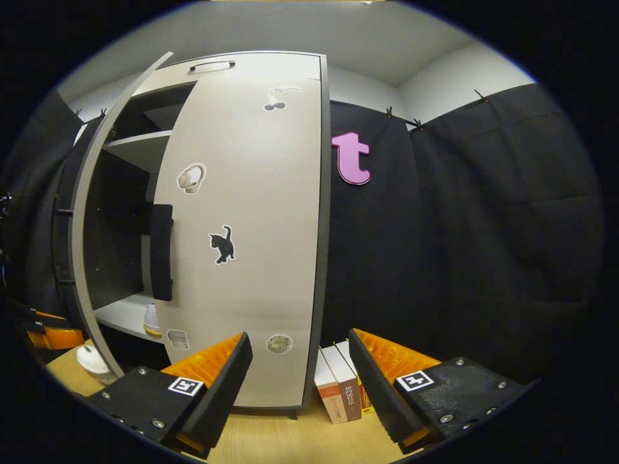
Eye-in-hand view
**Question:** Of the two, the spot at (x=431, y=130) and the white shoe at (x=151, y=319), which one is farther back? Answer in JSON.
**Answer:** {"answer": "spot at (x=431, y=130)"}

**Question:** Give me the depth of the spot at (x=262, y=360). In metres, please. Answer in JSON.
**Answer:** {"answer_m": 0.276}

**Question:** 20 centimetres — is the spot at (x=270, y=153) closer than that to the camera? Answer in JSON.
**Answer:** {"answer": false}

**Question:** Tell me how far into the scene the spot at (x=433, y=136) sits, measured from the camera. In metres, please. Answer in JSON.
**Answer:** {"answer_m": 0.932}

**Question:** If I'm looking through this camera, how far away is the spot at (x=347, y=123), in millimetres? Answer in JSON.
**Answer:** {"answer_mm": 1017}

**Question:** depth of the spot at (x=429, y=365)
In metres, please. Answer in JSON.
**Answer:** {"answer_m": 0.074}

